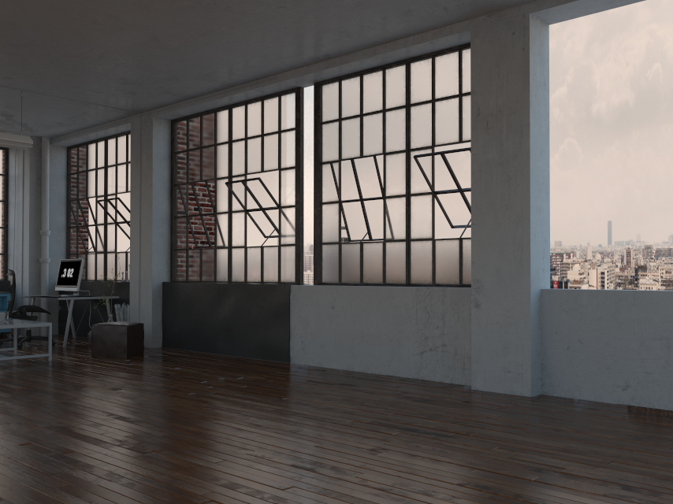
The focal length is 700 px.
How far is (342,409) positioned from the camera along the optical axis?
521 centimetres

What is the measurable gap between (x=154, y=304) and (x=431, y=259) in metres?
4.41

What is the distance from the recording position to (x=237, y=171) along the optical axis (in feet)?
29.0

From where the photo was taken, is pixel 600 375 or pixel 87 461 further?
pixel 600 375

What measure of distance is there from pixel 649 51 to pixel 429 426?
101ft

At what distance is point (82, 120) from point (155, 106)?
4.96 feet

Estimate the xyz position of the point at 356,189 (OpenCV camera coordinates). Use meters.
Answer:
(0.21, -0.66, 7.43)

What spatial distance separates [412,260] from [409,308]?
0.50 m

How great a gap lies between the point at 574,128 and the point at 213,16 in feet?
101

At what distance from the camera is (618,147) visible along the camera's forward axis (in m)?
32.0

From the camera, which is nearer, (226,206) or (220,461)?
(220,461)

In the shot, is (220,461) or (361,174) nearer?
(220,461)

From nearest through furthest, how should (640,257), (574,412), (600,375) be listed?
(574,412) < (600,375) < (640,257)

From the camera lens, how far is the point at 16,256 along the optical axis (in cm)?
1164

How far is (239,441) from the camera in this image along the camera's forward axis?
4.19 m

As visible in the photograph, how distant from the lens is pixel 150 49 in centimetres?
701

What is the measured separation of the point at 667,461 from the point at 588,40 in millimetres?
33522

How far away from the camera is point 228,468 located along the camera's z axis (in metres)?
3.60

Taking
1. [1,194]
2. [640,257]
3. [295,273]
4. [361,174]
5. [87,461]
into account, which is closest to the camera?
[87,461]

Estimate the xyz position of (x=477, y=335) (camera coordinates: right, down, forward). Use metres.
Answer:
(1.22, 0.72, 6.08)

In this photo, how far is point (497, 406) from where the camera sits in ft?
17.5

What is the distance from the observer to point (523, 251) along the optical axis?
581cm

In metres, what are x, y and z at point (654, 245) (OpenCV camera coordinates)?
(13.67, -0.28, 30.17)
